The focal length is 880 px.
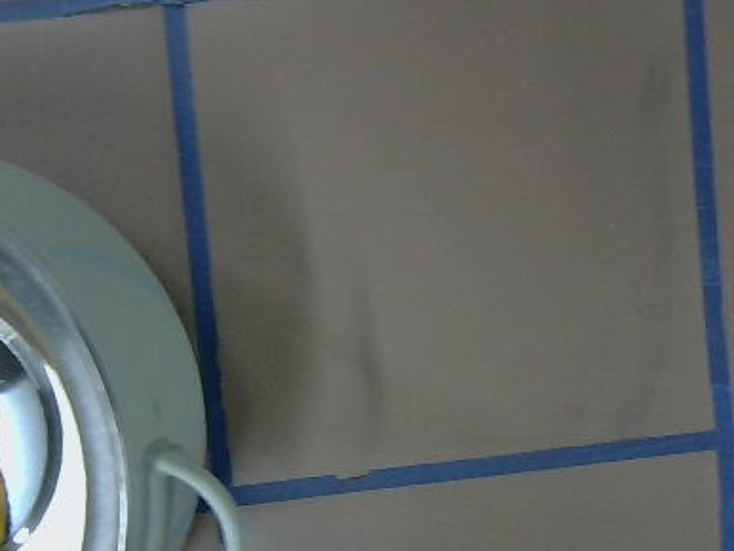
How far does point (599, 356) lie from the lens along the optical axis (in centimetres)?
41.9

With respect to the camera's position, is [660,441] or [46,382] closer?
[46,382]

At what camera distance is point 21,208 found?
307 mm

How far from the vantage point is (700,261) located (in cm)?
41.6

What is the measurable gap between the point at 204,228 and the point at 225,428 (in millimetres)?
95

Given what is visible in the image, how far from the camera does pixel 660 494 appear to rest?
423mm

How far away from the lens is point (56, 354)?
0.929 ft

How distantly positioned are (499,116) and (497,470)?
0.553ft

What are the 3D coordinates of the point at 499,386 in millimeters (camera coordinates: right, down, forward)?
(63, 53, 419)

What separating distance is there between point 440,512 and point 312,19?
24.0 centimetres

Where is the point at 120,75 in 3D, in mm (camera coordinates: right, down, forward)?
(-112, -92, 409)

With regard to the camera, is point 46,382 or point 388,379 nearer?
point 46,382

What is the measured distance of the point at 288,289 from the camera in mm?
416

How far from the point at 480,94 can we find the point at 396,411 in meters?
0.155

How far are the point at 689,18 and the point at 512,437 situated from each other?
21.5 cm

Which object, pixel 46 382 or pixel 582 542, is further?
pixel 582 542

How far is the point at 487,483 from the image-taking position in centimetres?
42.2

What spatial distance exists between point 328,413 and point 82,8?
217 millimetres

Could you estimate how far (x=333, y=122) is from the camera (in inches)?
16.18

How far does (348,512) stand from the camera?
42.3cm

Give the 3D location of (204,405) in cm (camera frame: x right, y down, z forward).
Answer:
(-7.0, 5.7, 38.6)

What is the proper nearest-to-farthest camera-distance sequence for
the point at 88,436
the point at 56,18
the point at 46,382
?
the point at 88,436 < the point at 46,382 < the point at 56,18

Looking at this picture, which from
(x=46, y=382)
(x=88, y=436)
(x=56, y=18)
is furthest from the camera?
(x=56, y=18)
